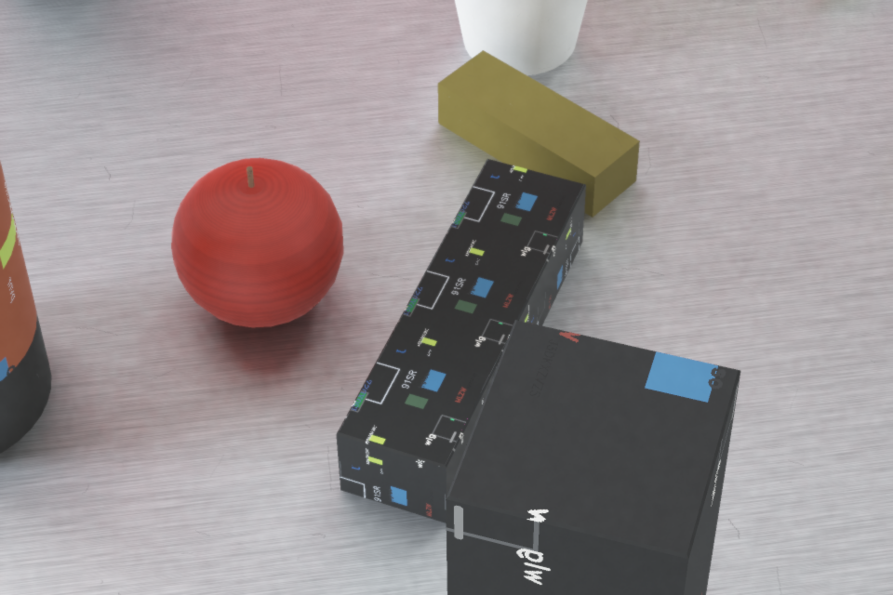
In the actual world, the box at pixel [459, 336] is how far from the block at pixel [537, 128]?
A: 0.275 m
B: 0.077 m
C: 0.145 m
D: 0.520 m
C: 0.145 m
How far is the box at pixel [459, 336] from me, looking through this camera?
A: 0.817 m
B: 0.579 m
A: 0.817 m
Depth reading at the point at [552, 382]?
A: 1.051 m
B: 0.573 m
B: 0.573 m
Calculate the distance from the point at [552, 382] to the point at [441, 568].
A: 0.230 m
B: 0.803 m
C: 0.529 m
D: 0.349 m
A: 0.230 m
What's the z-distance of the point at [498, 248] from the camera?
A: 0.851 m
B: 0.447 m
A: 0.851 m
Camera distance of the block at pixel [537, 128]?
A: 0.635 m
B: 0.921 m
B: 0.921 m
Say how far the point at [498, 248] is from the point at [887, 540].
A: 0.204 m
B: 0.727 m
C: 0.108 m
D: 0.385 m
A: 0.204 m
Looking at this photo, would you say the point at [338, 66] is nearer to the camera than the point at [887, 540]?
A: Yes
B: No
B: No
